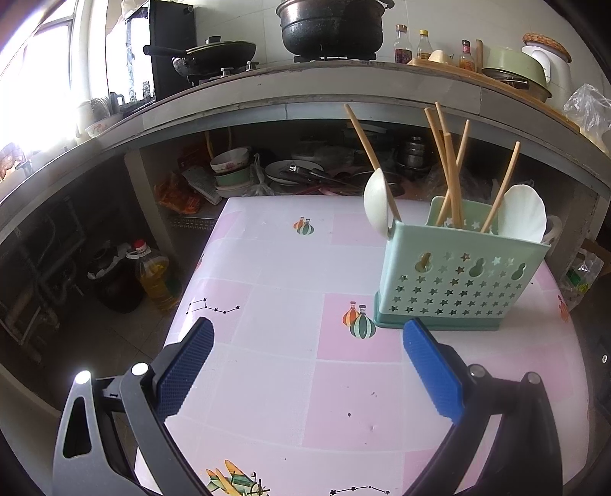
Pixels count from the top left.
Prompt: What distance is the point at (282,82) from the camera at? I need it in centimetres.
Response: 33.7

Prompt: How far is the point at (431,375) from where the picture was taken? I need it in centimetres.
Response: 7.9

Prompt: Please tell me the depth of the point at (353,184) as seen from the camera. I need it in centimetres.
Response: 60.6

